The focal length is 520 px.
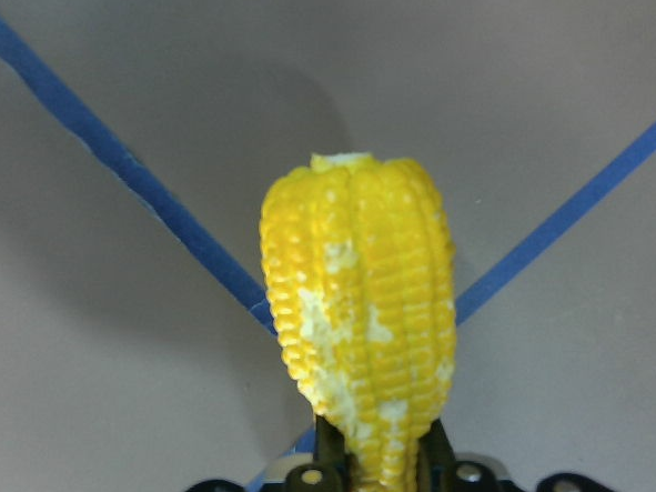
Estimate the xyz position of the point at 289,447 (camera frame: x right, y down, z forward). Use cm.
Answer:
(-1.4, 7.5, 19.4)

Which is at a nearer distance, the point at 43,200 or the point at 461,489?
the point at 461,489

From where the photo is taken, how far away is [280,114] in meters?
0.168

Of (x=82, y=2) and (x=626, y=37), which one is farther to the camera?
(x=626, y=37)

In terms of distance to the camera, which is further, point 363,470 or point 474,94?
point 474,94

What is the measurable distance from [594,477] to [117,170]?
230mm

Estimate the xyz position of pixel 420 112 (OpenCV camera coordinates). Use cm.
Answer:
(3.1, -4.5, 17.6)

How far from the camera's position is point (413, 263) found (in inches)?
4.71

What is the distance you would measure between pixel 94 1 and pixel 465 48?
116mm

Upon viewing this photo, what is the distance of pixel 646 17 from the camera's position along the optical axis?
179 millimetres

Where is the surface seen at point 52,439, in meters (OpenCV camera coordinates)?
(-0.094, 0.066, 0.179)

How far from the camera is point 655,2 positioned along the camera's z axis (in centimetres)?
17.8

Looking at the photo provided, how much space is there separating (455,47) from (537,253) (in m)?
0.082

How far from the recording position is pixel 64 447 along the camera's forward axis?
18.0cm

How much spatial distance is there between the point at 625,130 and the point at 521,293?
0.234 feet

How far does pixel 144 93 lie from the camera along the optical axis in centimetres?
16.0

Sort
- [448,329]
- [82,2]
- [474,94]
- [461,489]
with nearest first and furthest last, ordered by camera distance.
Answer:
[461,489], [448,329], [82,2], [474,94]

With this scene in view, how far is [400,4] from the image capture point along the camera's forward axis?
16.6 centimetres

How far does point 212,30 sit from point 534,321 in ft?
0.512

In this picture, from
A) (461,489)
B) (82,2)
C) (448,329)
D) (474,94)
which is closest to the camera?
(461,489)

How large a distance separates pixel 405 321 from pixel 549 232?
0.100m

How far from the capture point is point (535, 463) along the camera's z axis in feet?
0.717

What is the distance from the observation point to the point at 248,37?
0.529ft
